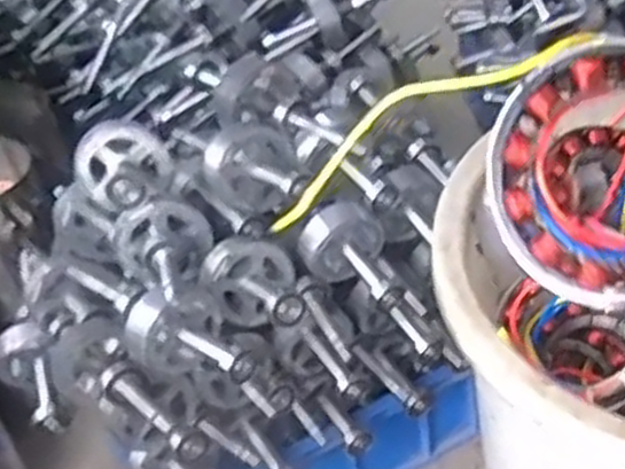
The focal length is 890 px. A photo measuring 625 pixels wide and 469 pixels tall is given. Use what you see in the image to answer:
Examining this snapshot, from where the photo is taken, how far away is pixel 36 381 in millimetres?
955

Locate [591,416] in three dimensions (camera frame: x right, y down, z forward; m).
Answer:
(0.165, 0.109, 0.507)

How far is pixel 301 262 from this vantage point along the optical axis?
2.774 feet

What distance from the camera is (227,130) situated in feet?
2.816

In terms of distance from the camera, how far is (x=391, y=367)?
0.972 m

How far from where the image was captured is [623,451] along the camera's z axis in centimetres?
49.5

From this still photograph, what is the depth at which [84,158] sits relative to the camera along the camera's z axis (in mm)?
878

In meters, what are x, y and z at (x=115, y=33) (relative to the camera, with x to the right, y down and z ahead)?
(-0.233, -0.250, 1.257)

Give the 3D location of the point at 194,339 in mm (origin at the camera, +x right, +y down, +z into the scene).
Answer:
(-90, 87, 769)

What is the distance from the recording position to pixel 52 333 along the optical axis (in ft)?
3.004

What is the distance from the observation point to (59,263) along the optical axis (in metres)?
0.921

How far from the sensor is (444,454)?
41.55 inches
